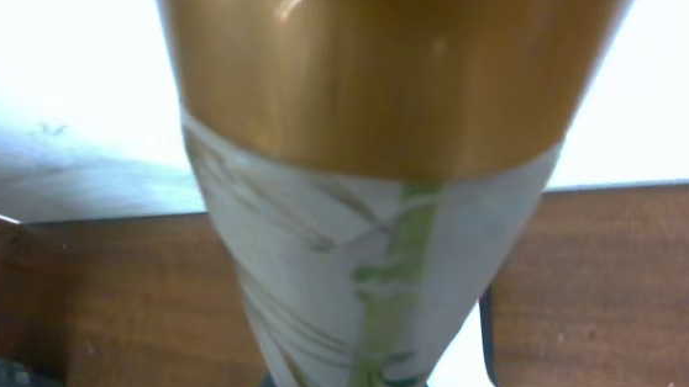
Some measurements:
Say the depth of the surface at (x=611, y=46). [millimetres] 175 mm
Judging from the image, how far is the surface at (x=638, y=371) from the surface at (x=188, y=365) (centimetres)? 35.1 cm
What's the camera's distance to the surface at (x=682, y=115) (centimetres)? 20.2 cm
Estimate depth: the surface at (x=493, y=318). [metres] 0.259 m
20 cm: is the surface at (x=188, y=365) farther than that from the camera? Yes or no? yes
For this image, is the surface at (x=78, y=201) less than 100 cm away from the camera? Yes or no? yes
